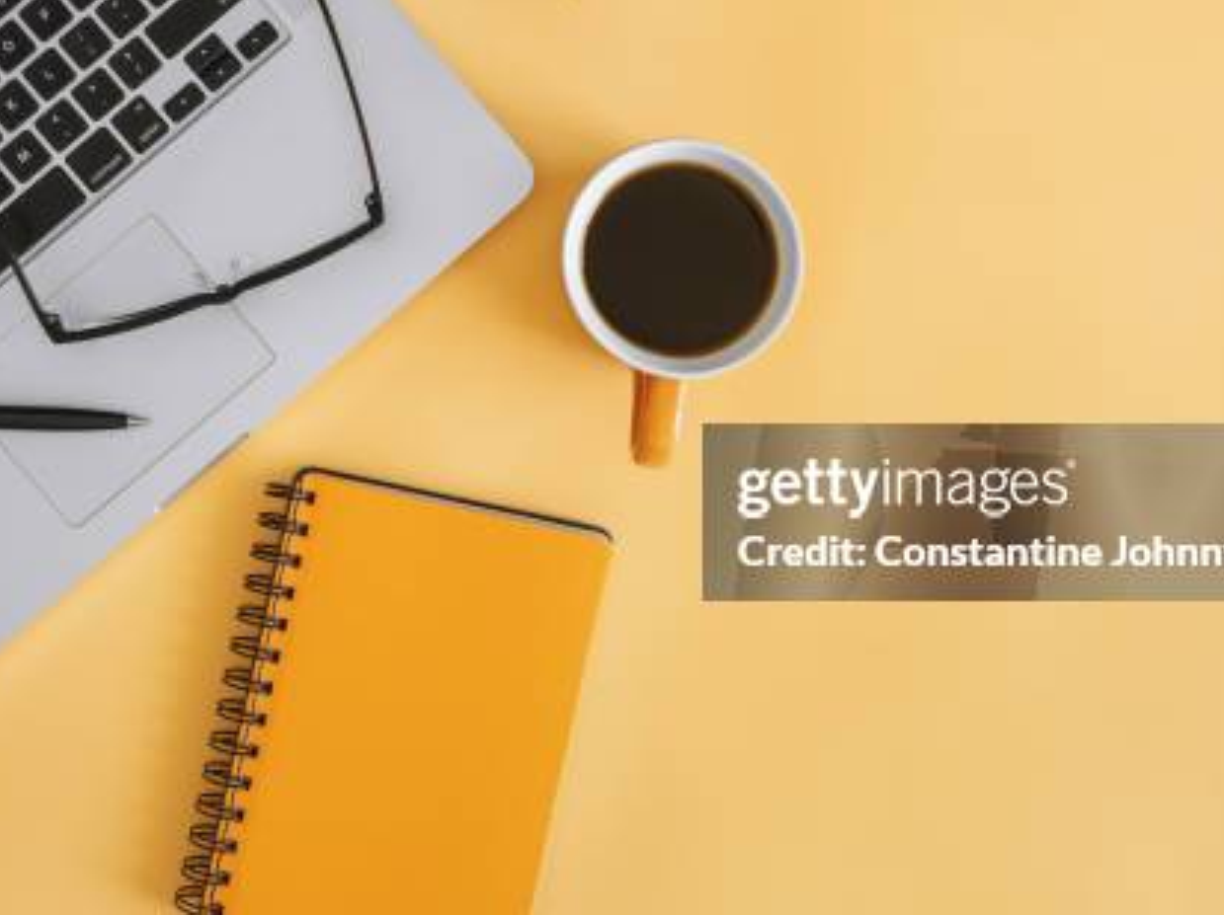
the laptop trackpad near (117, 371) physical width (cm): 10.2
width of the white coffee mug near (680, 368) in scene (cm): 8.9
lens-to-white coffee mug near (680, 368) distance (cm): 76.2
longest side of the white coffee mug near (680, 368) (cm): 12.4
